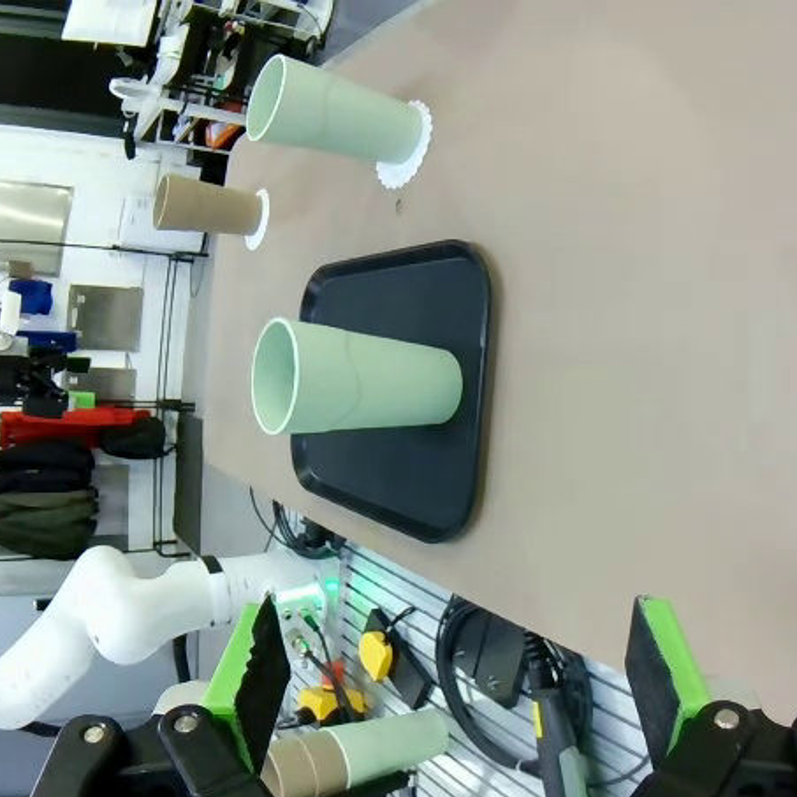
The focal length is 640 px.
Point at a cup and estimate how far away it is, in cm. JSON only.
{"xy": [319, 377], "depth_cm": 44.0}
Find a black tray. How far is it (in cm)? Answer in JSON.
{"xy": [409, 479], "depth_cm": 59.8}
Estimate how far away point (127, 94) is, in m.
2.45
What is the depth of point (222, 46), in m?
2.61
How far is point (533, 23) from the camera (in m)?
0.46
